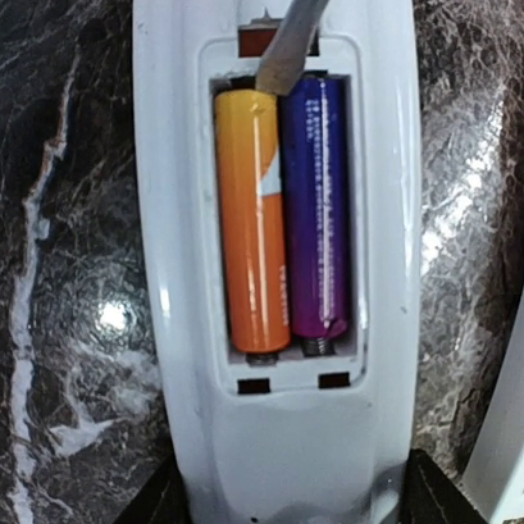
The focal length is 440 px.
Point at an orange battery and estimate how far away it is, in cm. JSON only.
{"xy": [245, 112], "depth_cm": 6.5}
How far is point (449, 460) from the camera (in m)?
0.101
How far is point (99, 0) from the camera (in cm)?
7.7
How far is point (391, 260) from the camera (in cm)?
7.2
